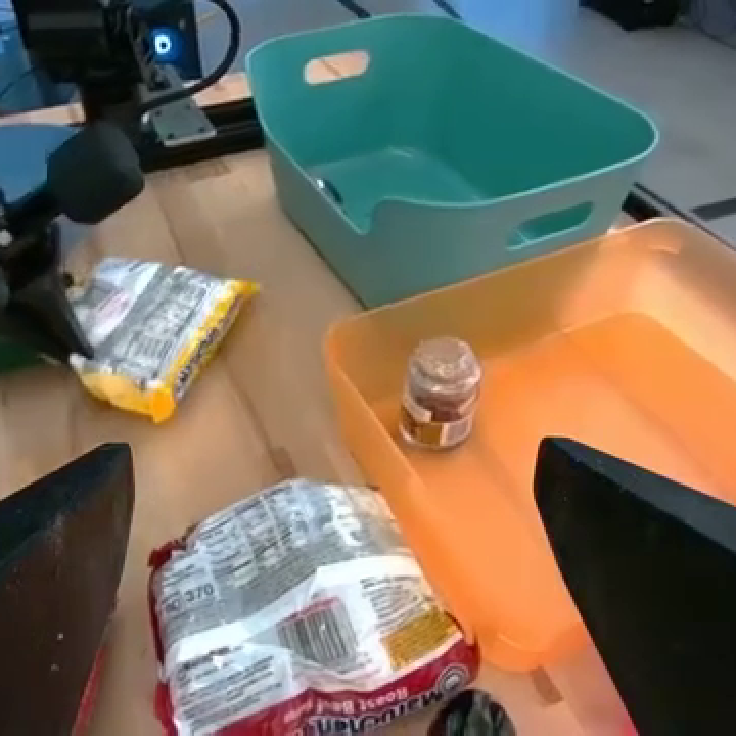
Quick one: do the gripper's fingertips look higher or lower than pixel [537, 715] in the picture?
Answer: The gripper's fingertips are higher in the picture.
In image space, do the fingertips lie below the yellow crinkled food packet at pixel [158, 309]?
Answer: Yes.
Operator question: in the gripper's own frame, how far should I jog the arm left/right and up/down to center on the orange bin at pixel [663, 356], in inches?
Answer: To center the orange bin at pixel [663, 356] on the tool axis, the gripper moves 9.0 inches to the right and 3.5 inches down.
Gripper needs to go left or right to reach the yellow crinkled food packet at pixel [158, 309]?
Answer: Easy: left.
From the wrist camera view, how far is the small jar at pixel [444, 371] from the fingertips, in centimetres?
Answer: About 24.4 centimetres.
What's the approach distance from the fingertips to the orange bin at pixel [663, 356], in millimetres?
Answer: 304 millimetres.
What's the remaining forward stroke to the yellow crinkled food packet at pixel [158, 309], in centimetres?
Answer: Approximately 30.7 centimetres.
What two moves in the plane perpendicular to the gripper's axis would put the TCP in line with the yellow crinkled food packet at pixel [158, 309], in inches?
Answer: The in-plane displacement from the gripper axis to the yellow crinkled food packet at pixel [158, 309] amounts to 3.7 inches to the left and 2.3 inches down.
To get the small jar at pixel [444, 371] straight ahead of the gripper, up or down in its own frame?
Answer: In the gripper's own frame, the vertical direction toward the small jar at pixel [444, 371] is down.
